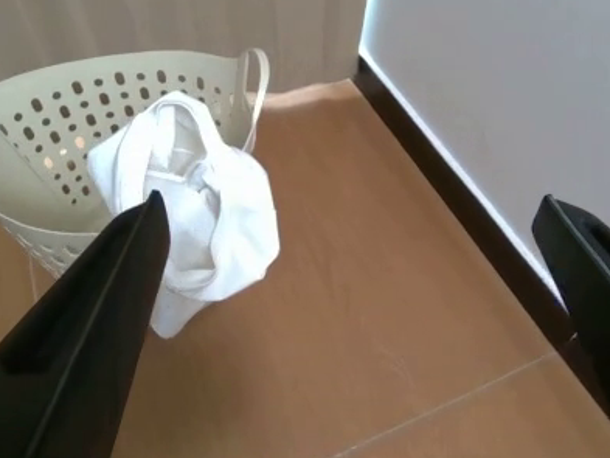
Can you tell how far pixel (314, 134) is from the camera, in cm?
It's roughly 120.2 cm from the lens.

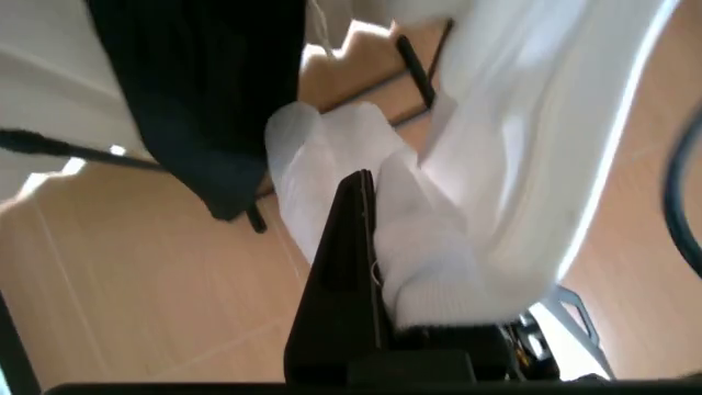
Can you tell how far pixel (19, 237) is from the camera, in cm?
It's roughly 146.8 cm from the lens.

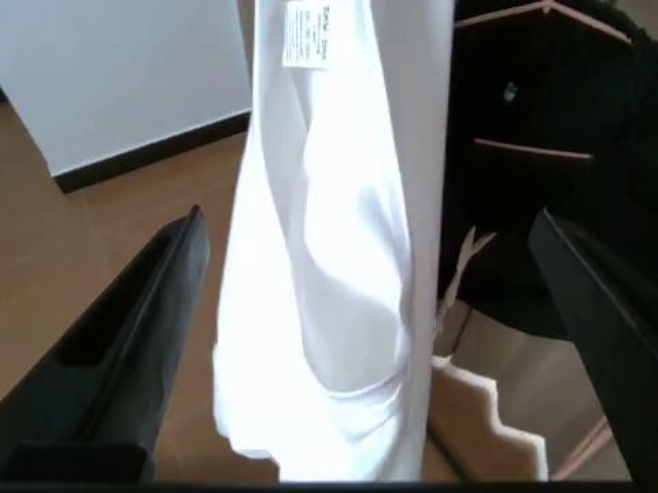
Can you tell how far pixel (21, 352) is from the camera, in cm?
It's roughly 136.5 cm from the lens.

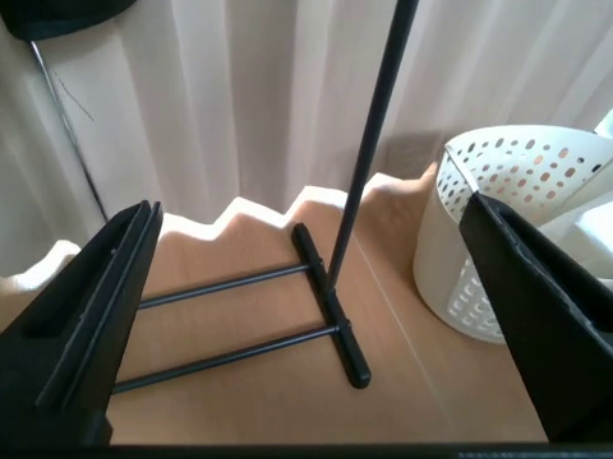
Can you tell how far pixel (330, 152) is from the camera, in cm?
It's roughly 105.8 cm from the lens.

